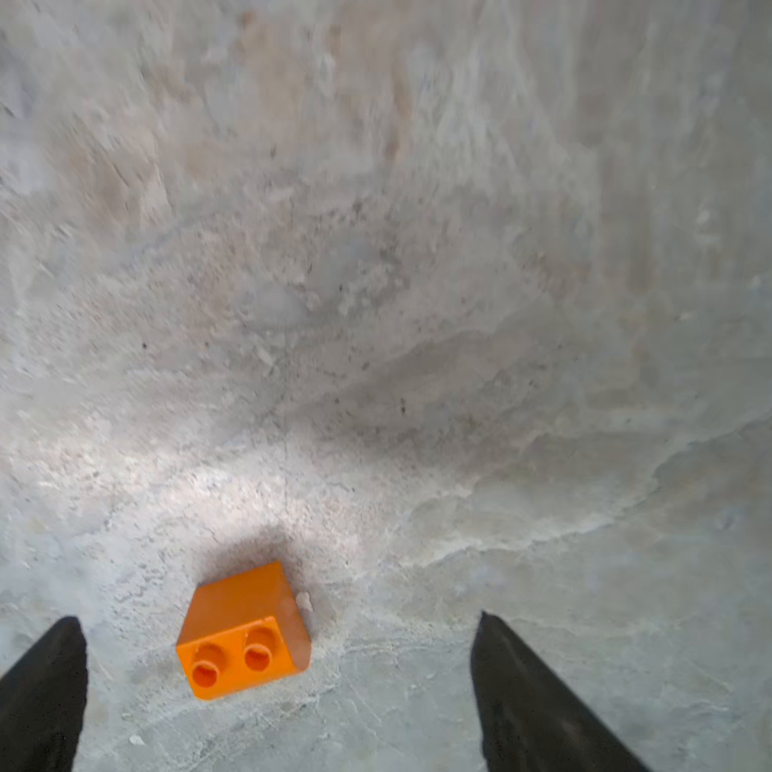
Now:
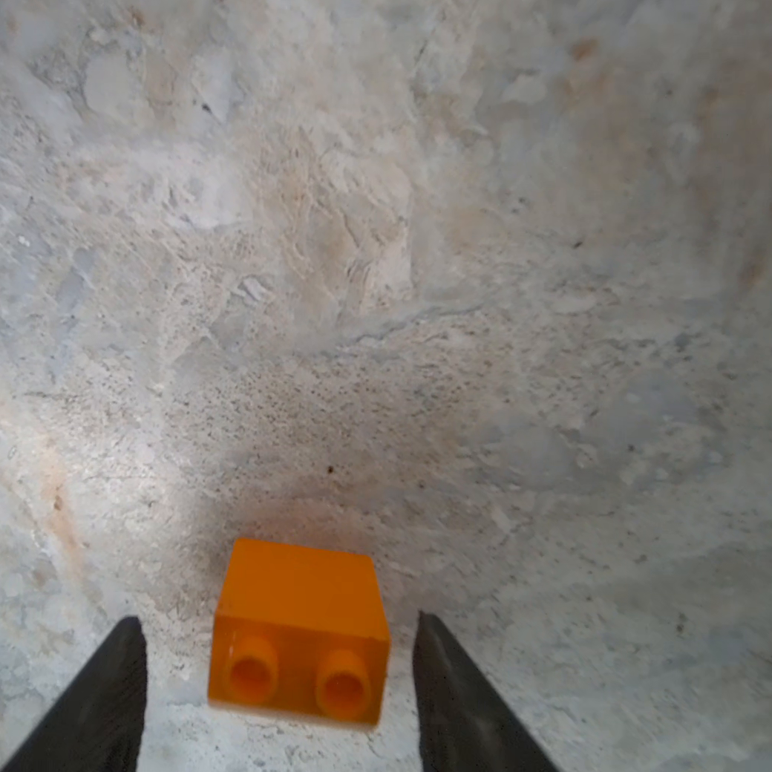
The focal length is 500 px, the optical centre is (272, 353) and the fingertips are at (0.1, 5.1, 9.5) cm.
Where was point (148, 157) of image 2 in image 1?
out of view
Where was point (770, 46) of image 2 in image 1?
out of view
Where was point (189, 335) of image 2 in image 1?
[31, 271]
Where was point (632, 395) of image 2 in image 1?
[332, 251]
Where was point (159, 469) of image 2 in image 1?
[31, 370]
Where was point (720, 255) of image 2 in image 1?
[368, 140]
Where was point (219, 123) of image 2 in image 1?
[19, 120]
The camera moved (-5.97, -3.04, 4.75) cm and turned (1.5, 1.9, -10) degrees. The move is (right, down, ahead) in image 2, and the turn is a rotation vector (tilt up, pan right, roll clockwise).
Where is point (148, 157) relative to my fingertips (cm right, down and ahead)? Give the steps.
Match in image 1: out of view, so can't triangulate
Depth ≈ 10.9 cm
Right of the camera ≈ -2.7 cm
Down from the camera ≈ -4.0 cm
Offset = (right, down, depth) − fingertips = (-2.7, -4.0, 10.9) − (0.1, 5.1, 9.5) = (-2.8, -9.1, 1.4) cm
Between the fingers? no
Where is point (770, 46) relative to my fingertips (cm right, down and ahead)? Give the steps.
Match in image 1: out of view, so can't triangulate
Depth ≈ 9.9 cm
Right of the camera ≈ 9.9 cm
Down from the camera ≈ -5.7 cm
Offset = (right, down, depth) − fingertips = (9.9, -5.7, 9.9) − (0.1, 5.1, 9.5) = (9.8, -10.8, 0.4) cm
Between the fingers? no
